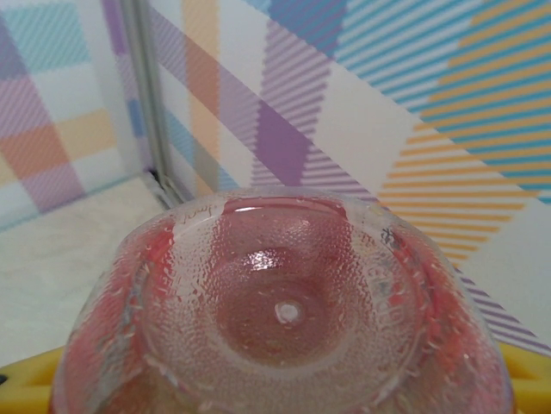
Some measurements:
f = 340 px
Question: What's the 3D distance the point at (527, 147) to the point at (503, 249)? Roughly is fine. Say it as you would aloud.
Answer: Seventy-five millimetres.

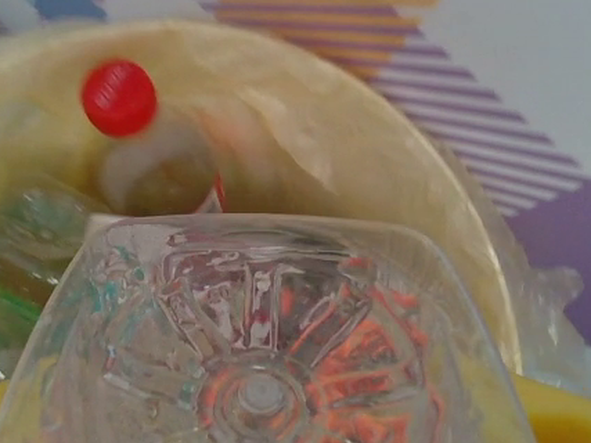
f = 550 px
Question: What's the 3D distance the point at (143, 28) to the point at (220, 15)? Roughly is fine. Say it as you would aloud.
Answer: Seventy-three millimetres.

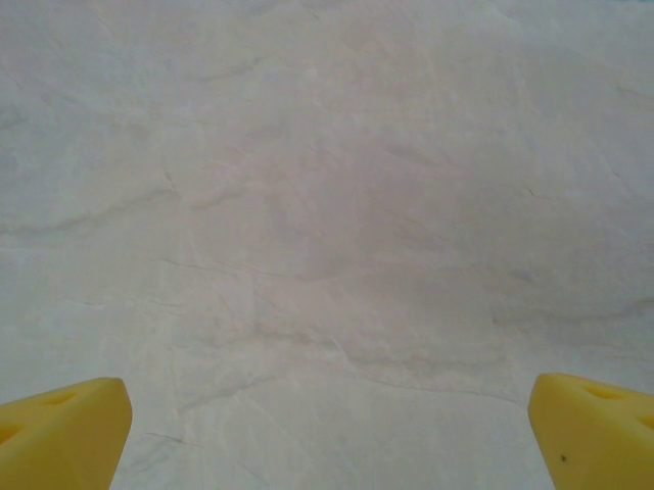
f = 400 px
Question: What's the 3D distance the point at (447, 37) to the point at (43, 411)? Roughly is fine. Say it as you would aloud.
Answer: Three hundred sixty-nine millimetres.

